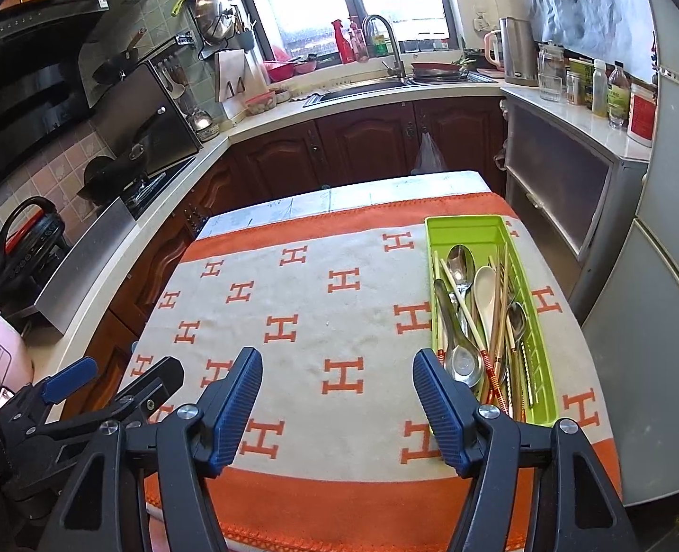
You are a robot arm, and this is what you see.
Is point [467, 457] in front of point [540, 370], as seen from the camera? Yes.
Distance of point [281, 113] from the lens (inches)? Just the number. 41.7
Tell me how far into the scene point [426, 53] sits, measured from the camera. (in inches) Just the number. 45.5
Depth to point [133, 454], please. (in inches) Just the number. 2.3
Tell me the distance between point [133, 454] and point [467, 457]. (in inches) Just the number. 3.9
